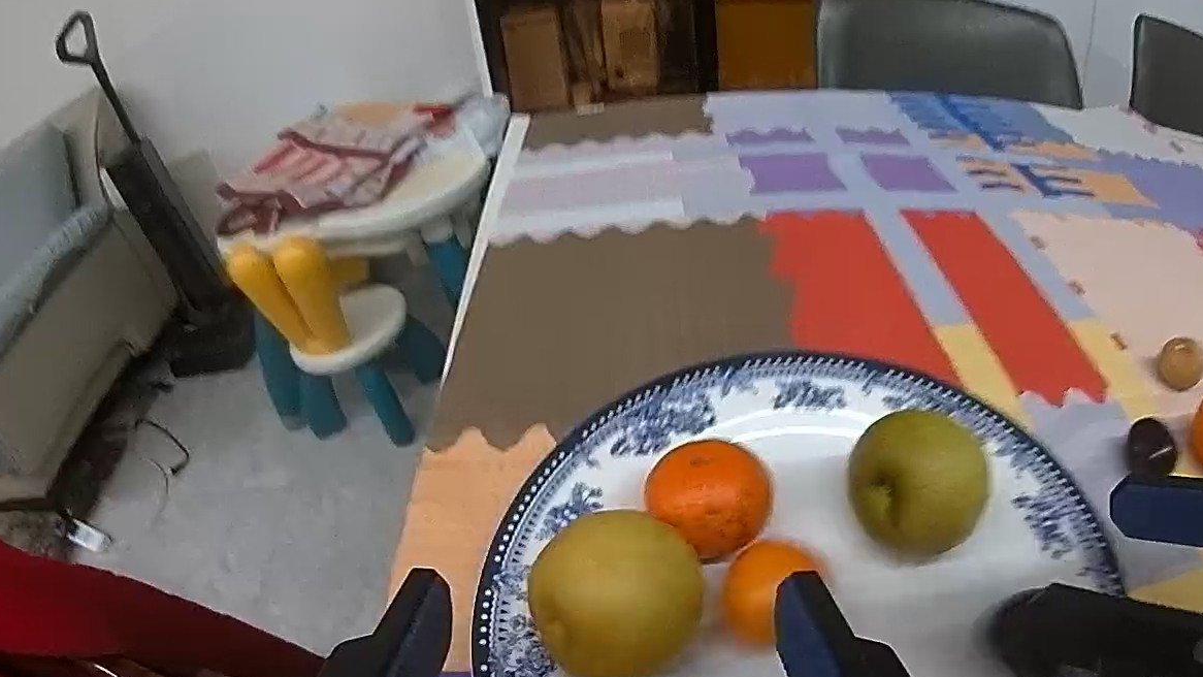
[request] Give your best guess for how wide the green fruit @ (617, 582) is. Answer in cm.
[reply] 4.7 cm.
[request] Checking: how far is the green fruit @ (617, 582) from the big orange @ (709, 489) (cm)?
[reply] 4.6 cm.
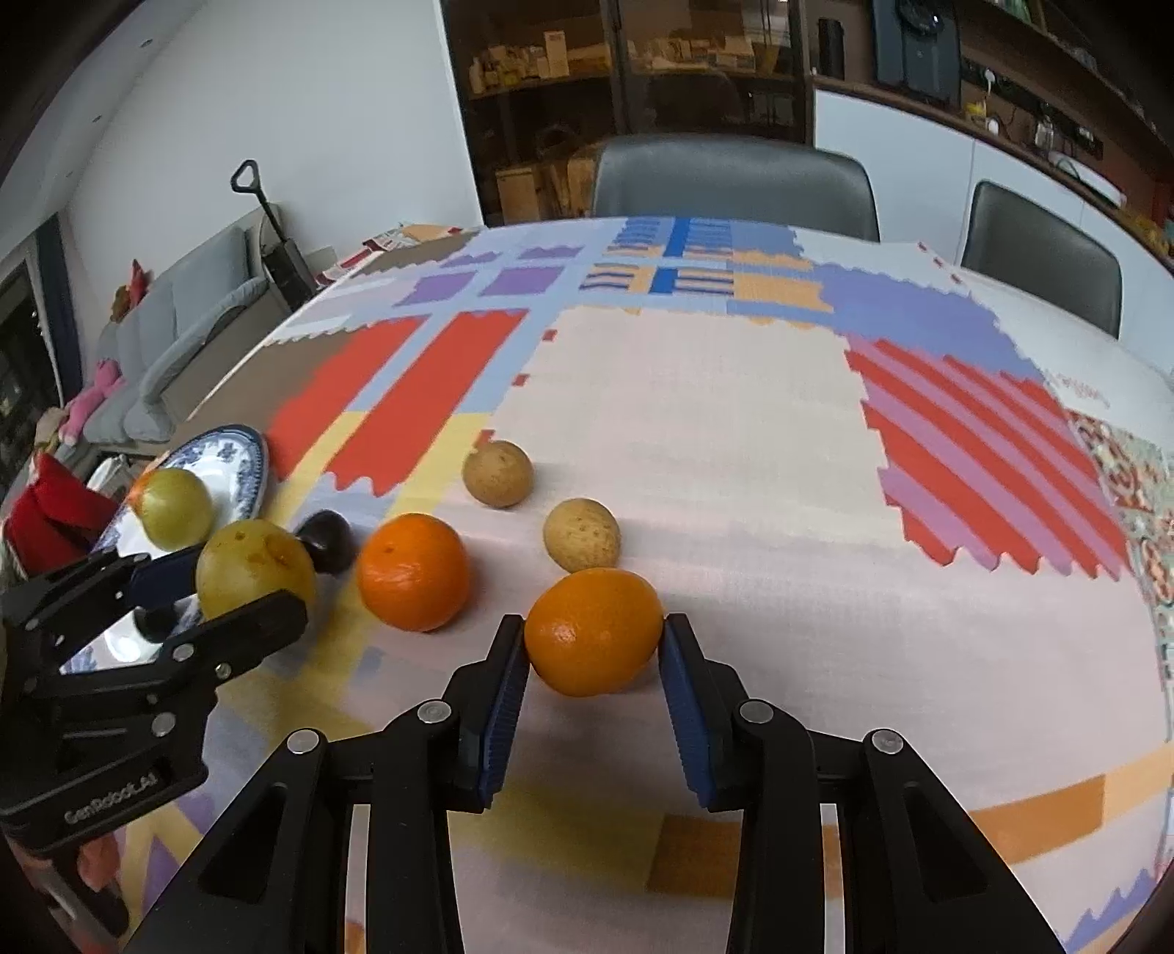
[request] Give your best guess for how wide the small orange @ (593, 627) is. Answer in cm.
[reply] 3.6 cm.
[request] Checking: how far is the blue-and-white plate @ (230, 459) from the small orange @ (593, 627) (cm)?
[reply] 27.1 cm.
